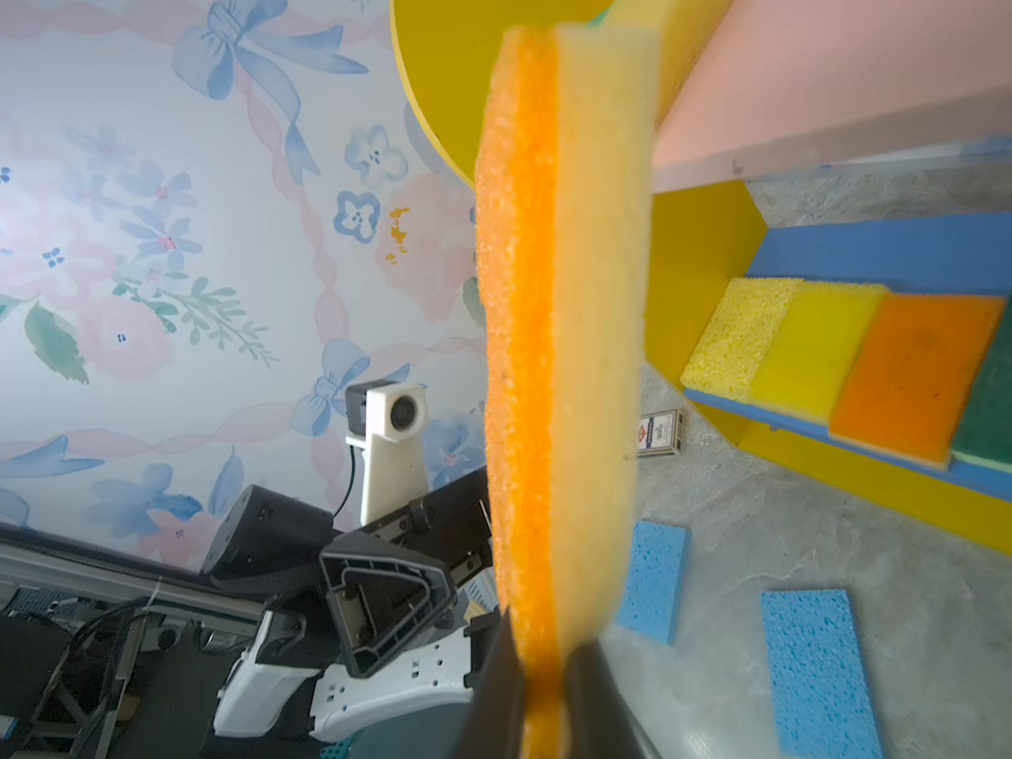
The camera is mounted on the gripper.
If someone accidentally deleted half the image and the light blue sponge @ [822, 708] survived, which half went, left or right?

left

If the photo were rotated a quarter turn clockwise, would the orange sponge @ [931, 335] end up nearer the top or bottom?

bottom

